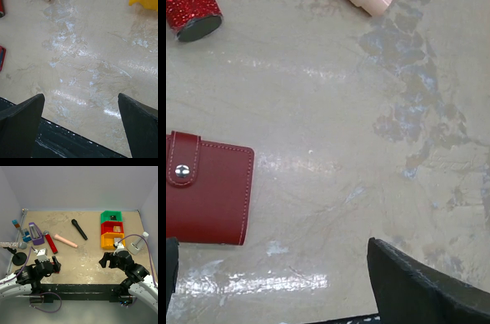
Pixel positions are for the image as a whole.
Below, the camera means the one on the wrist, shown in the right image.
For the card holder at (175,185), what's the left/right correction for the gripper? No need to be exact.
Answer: 73 mm to the left.
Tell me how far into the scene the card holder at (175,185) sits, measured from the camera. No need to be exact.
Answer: 231 mm.
